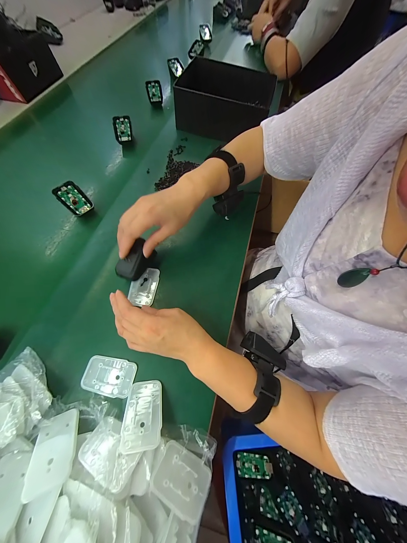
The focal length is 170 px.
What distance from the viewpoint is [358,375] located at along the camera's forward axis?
0.193 m

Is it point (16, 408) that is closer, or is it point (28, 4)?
point (16, 408)

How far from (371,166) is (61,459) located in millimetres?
439

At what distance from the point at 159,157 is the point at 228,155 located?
0.865ft

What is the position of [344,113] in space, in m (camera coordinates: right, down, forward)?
(0.157, -0.175, 0.192)

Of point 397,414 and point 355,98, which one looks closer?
point 397,414

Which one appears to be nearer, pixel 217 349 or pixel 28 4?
pixel 217 349

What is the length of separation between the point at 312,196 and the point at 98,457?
0.409m

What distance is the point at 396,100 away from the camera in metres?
0.152

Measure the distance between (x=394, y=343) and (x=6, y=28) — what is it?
949 millimetres

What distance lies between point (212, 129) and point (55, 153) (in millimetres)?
457

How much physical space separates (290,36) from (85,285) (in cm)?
90.6

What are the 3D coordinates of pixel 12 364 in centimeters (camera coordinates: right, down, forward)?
(-25.2, 12.2, 22.9)

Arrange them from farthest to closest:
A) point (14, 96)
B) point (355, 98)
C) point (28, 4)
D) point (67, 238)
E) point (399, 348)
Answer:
point (28, 4), point (14, 96), point (67, 238), point (355, 98), point (399, 348)

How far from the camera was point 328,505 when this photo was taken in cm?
28.5

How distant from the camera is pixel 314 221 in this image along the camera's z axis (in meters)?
0.216

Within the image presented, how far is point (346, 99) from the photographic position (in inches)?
7.39

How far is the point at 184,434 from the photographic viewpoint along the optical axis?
22.0 cm

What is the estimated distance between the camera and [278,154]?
0.924ft

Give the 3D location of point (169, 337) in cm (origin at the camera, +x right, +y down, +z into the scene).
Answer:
(-4.2, 8.3, 21.8)

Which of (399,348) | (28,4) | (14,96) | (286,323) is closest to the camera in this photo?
(399,348)

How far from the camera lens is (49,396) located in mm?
211

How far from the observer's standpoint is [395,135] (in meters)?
0.148
